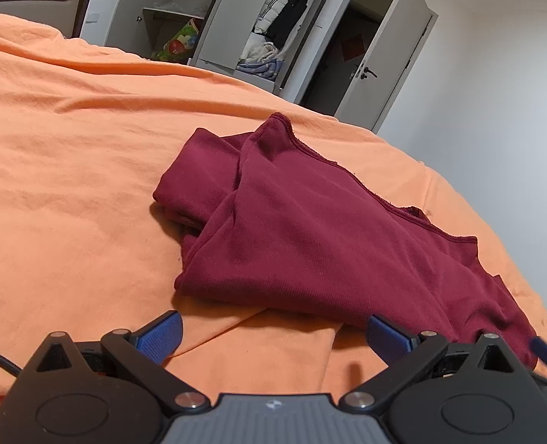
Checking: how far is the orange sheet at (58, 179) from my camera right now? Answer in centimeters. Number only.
16.7

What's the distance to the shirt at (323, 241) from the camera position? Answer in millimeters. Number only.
198

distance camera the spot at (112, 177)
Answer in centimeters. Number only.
19.5

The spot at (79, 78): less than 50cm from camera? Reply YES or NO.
YES

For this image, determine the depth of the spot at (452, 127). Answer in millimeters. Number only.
2090

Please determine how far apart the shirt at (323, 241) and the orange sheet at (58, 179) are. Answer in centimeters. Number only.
19.7

